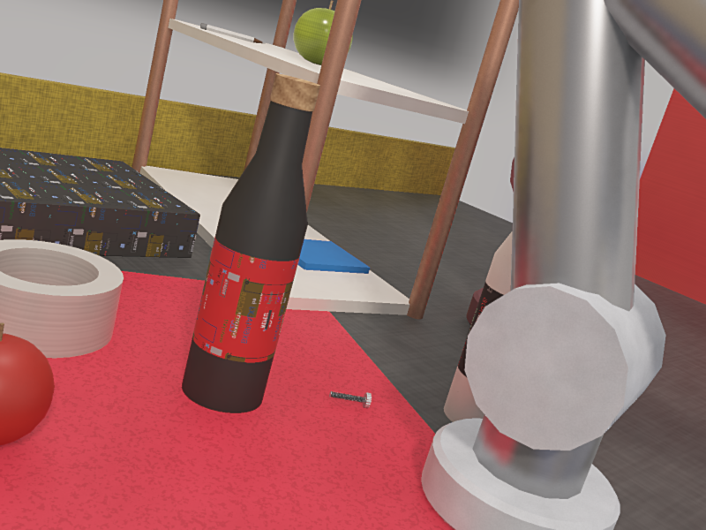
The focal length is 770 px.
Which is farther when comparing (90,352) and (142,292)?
(142,292)

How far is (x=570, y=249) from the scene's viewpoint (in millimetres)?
443

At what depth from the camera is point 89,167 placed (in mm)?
891

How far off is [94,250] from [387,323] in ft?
1.00

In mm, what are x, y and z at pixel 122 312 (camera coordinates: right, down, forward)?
(-196, 40, 654)

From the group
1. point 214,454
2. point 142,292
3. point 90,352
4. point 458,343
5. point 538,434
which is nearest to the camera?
point 538,434

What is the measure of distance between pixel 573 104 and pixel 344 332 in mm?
375

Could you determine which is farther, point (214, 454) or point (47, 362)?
point (214, 454)

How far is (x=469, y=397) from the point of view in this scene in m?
0.61

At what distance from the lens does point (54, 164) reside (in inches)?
33.85

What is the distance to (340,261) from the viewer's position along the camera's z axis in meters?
0.91

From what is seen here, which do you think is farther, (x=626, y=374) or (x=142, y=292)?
(x=142, y=292)

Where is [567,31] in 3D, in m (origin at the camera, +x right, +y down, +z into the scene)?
(0.120, -0.130, 0.431)

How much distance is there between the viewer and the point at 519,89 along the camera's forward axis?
46.5 cm

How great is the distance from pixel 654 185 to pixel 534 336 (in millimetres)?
1311

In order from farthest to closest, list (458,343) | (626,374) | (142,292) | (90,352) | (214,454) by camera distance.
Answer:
(458,343) > (142,292) > (90,352) > (214,454) > (626,374)

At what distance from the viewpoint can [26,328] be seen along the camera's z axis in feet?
1.75

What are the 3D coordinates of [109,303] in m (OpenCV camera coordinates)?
(-0.180, 0.028, 0.571)

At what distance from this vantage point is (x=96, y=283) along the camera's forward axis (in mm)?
572

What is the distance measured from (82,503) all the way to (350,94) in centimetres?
44.1

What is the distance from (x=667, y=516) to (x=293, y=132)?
1.274 feet

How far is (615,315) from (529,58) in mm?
156

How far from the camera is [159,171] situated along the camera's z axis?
1.14 metres
